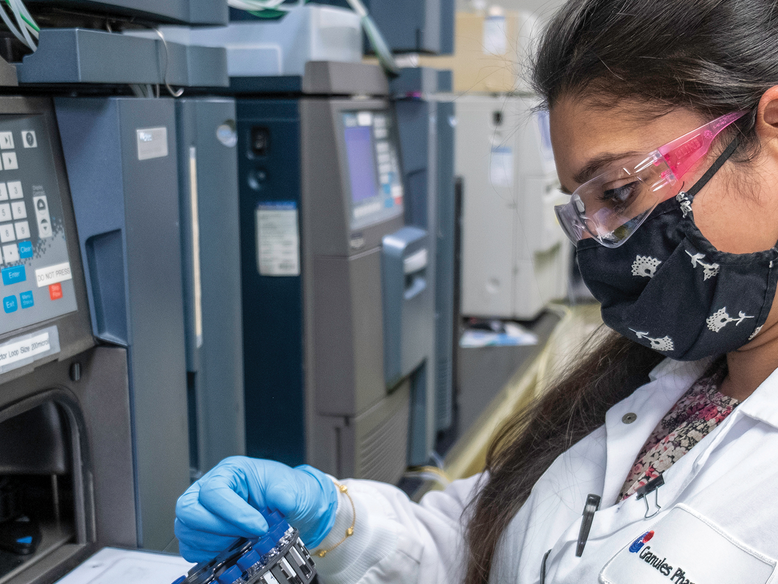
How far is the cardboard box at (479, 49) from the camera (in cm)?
290.8
